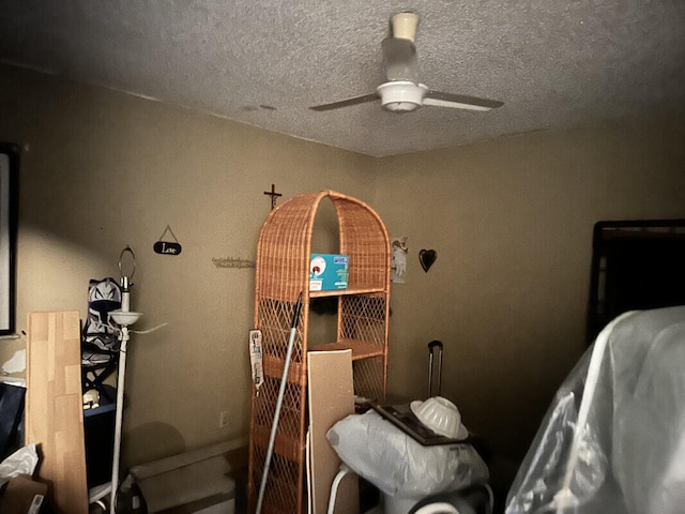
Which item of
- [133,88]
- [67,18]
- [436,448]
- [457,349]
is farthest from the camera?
[457,349]

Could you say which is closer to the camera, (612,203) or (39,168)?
(39,168)

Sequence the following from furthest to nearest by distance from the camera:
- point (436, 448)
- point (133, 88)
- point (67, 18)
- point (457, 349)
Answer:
point (457, 349), point (133, 88), point (436, 448), point (67, 18)

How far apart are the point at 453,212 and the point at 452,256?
280mm

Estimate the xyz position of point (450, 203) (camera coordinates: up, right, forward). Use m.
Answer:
(0.34, 0.69, 3.00)

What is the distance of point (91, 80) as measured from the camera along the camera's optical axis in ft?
6.66

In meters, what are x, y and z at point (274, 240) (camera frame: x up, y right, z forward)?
(0.08, -0.35, 2.38)

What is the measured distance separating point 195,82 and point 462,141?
163cm

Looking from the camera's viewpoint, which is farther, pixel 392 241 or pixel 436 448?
pixel 392 241

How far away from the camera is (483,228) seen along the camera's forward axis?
283 cm

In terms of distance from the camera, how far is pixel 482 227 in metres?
2.83

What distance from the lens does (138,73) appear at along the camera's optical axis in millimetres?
1922

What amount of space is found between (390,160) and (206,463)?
2.26 meters

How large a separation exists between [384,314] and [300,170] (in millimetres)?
1041

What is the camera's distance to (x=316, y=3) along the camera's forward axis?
51.7 inches

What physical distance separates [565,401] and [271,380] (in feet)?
5.15

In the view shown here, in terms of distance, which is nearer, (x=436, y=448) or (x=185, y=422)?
(x=436, y=448)

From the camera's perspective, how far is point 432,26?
4.67 ft

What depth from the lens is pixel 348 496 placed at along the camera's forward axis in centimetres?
219

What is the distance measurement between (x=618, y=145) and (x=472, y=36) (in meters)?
1.27

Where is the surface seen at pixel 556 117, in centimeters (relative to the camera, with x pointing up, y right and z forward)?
(70, 107, 234)

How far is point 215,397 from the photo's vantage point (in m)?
2.59

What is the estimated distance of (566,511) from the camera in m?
1.08
